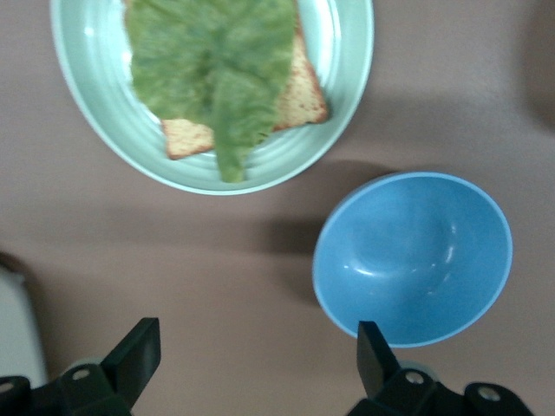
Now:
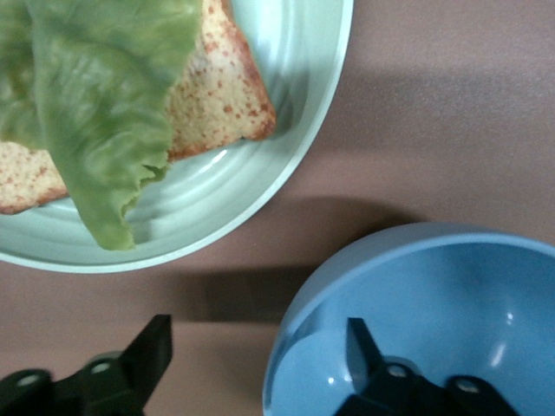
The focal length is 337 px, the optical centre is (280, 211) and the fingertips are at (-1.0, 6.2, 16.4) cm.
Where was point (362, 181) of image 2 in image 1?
[370, 151]
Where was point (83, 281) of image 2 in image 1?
[206, 199]
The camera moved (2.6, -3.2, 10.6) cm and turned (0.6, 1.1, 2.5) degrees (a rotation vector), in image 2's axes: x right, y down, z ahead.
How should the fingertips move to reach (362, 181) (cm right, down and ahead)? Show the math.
Match in image 1: (370, 151)
Lens distortion: small
Without the rotation = (370, 151) rotated by (-0.6, -1.1, -2.5) degrees = (360, 151)
Shift in y = 151 - 181 = -30 px
Pixels from centre = 151 - 211 = -60 px
Depth = (focal length * move down - pixels from centre * move ahead) / shift = (337 * (-3.2) - (-60) * 10.6) / (-30) = (-1078.4 - (-636)) / (-30) = -442.4 / (-30) = 14.7 cm
Right of the camera = (x - centre x) * depth / focal length = (362 - 280) * 14.7 / 337 = 3.6 cm
Down from the camera = (y - centre y) * depth / focal length = (181 - 211) * 14.7 / 337 = -1.3 cm
Offset = (right, down, depth) - fingertips = (3.6, -1.3, 14.7) - (-1.0, 6.2, 16.4) = (4.6, -7.5, -1.7) cm
If I closed now, would that point be between the fingertips? no
